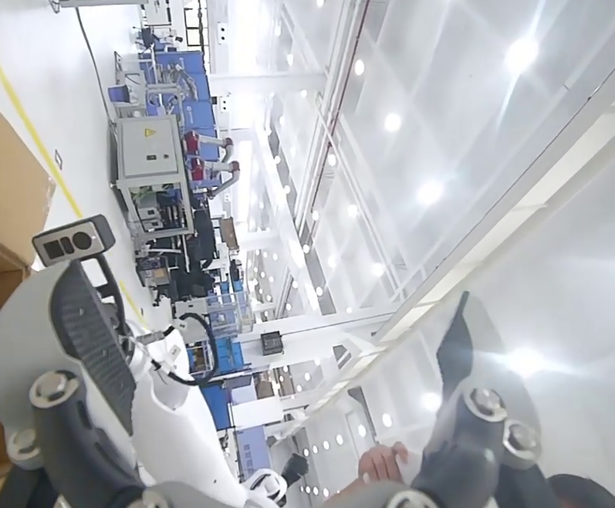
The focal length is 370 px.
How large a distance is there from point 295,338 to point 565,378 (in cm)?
458.3

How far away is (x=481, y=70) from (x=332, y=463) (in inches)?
275.13

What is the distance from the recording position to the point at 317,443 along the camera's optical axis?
7.568m

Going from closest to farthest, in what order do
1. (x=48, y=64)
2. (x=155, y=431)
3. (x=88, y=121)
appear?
1. (x=155, y=431)
2. (x=48, y=64)
3. (x=88, y=121)

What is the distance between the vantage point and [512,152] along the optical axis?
13.007 feet

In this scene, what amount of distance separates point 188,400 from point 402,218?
576.3 cm

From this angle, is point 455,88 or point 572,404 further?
point 455,88

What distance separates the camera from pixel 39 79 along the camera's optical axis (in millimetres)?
2616

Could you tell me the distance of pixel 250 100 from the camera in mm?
7431

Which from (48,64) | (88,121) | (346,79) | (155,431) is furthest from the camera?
(346,79)

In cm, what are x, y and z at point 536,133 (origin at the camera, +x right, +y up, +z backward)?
(222.6, 116.3, -369.3)

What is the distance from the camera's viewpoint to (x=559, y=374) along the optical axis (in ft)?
11.609

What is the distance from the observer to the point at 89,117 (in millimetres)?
3956

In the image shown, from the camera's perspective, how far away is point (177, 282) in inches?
236.39

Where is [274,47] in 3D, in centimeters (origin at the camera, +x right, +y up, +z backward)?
(-65.2, 405.1, -736.8)

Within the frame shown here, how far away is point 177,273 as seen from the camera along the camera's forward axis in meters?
5.899

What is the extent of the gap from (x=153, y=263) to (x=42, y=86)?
10.033 feet

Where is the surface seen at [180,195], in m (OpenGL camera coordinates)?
(-1.762, 0.808, -5.067)

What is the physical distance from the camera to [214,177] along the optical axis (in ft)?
17.515

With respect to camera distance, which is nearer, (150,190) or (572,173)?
(572,173)

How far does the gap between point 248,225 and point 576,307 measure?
582.1 centimetres

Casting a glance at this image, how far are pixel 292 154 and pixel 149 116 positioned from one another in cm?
337.9

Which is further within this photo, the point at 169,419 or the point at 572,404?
the point at 572,404
